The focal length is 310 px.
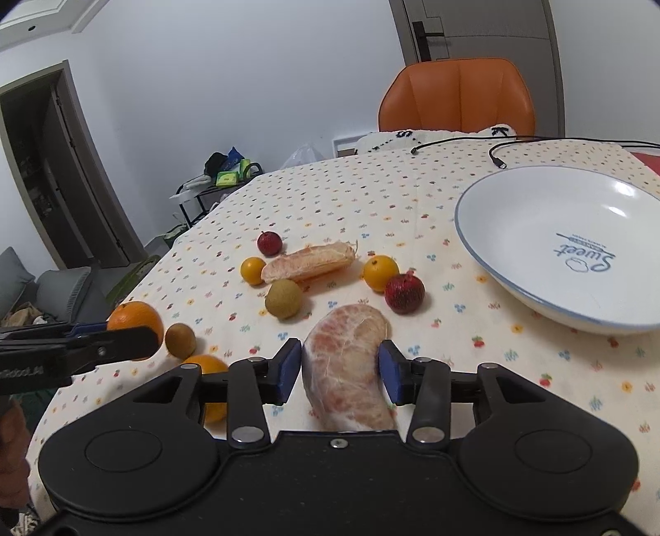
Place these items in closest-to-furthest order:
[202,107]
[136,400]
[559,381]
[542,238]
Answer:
[136,400] → [559,381] → [542,238] → [202,107]

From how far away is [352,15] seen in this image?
1.230m

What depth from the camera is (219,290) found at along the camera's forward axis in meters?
0.278

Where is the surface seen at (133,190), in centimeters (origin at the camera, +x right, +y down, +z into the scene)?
(-184.4, -74.0, 225.0)

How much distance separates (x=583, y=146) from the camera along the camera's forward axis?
36.0cm

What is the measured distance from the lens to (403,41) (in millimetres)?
1263

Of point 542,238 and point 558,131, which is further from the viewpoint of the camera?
point 558,131

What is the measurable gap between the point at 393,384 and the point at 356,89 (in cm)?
176.7

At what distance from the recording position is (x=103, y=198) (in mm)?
2070

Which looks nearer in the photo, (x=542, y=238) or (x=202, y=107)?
(x=542, y=238)

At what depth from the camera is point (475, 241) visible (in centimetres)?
19.1

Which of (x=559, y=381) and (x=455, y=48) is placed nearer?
(x=559, y=381)

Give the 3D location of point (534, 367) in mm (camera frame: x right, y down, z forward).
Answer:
(105, 51, 136)

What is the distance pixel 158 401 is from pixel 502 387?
10.1 cm

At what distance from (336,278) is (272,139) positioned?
1.813 meters

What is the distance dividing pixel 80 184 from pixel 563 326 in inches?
125.46

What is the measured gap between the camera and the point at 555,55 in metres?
1.038

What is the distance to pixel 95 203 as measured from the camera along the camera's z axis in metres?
2.098

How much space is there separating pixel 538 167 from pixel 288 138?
1.771 meters

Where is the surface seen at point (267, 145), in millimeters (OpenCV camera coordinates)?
(-465, -816, 1828)

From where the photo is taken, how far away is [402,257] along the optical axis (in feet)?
0.808

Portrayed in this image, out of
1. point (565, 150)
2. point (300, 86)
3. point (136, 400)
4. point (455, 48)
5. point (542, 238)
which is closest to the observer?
point (136, 400)

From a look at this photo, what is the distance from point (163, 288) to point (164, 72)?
2163 millimetres
